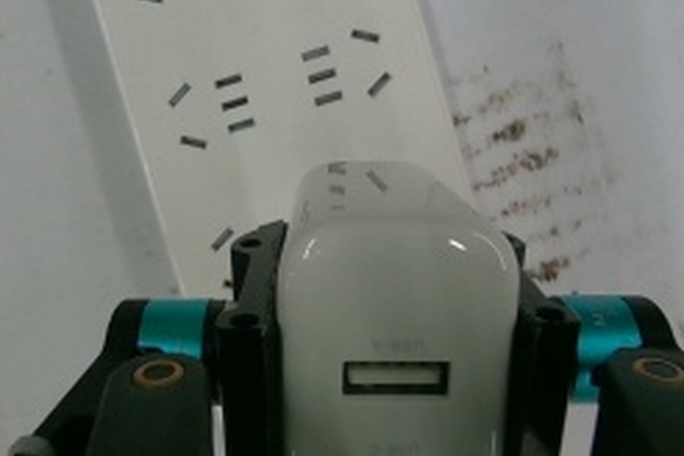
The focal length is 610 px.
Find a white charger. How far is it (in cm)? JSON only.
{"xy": [396, 298], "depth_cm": 7.6}
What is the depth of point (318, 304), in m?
0.077
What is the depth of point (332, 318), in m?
0.077
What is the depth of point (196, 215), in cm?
17.0
